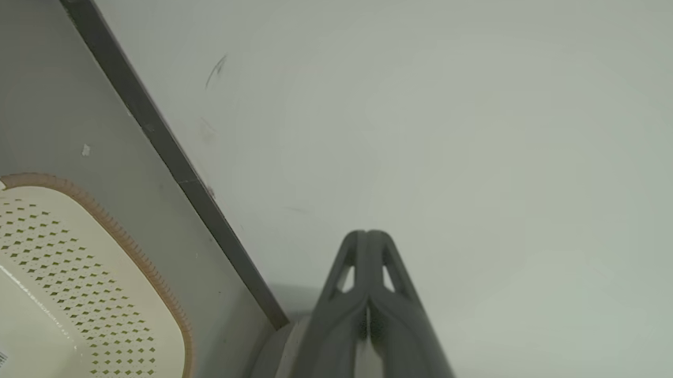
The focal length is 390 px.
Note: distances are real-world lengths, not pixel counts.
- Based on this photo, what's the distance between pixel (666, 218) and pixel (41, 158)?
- 34.9 inches
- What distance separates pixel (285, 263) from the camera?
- 31.1 inches
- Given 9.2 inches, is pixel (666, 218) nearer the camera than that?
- no
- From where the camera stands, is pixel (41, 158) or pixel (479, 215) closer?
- pixel (41, 158)
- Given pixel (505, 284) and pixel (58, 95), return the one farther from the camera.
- pixel (505, 284)
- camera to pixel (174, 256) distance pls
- 27.2 inches
